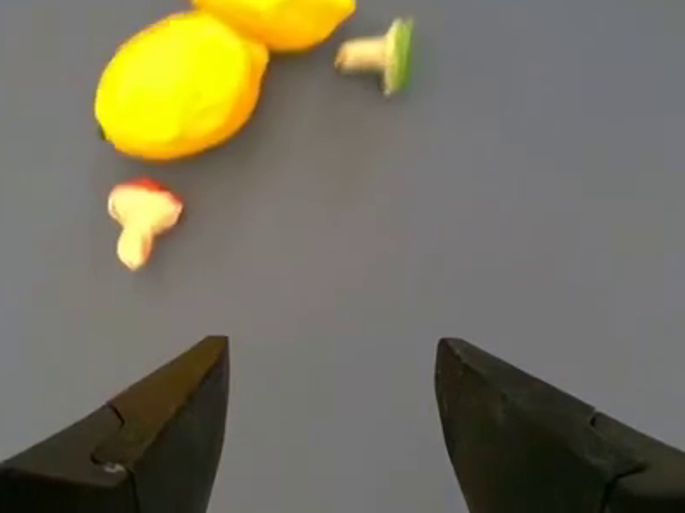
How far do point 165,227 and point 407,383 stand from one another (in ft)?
0.400

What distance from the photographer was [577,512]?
64mm

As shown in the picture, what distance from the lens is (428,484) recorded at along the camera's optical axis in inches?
9.16

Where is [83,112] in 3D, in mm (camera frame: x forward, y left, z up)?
(244, 119, 66)

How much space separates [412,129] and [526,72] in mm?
59

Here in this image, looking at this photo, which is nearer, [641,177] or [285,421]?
[285,421]

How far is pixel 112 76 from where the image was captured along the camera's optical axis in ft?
0.673

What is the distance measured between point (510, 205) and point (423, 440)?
10.9 centimetres

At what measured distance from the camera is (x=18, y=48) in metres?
0.246

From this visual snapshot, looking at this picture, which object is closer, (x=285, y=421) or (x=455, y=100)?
(x=285, y=421)

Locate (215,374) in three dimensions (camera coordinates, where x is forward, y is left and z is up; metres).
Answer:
(0.089, 0.021, -0.019)

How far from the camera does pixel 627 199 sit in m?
0.260

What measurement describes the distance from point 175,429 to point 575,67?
10.21 inches

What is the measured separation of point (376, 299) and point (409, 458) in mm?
68

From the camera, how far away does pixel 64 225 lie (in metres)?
0.235

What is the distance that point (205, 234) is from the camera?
240mm

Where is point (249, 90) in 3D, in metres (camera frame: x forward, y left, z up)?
(0.220, 0.037, 0.066)

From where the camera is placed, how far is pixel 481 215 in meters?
0.253

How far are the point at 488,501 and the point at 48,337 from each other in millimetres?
206

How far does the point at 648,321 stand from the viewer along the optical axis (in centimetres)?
25.2
